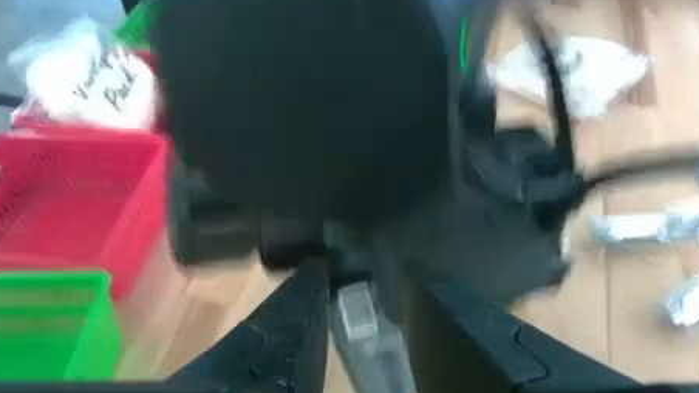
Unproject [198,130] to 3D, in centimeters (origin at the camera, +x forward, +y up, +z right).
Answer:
(10.2, 1.4, -3.1)

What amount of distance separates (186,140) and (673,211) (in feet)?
1.143

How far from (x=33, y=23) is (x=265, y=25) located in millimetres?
3094

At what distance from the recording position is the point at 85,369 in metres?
0.255

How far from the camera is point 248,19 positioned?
0.281 feet

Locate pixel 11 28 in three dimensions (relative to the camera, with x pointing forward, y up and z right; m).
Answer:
(2.536, 0.889, -1.791)

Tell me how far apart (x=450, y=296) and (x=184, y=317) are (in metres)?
0.270

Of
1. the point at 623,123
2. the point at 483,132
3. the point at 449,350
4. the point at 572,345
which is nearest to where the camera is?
the point at 449,350

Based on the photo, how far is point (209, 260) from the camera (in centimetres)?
18.6

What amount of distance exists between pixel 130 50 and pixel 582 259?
386 millimetres

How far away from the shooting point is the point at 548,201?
159 millimetres

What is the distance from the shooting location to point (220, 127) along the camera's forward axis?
0.328ft

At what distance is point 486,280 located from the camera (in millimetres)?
151

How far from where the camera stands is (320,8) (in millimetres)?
81

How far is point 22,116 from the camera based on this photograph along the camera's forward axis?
38.7 cm

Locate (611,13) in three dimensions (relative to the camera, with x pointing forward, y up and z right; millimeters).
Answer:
(517, 187, 267)

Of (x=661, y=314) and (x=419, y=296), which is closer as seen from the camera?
(x=419, y=296)

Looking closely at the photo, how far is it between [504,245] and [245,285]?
0.218 m

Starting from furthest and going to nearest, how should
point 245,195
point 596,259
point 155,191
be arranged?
point 155,191 > point 596,259 > point 245,195

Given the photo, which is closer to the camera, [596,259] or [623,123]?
[596,259]

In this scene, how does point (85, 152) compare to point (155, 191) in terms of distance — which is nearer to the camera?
point (155, 191)

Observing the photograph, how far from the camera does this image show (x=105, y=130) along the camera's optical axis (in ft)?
1.201

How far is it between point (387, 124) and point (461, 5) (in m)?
0.025
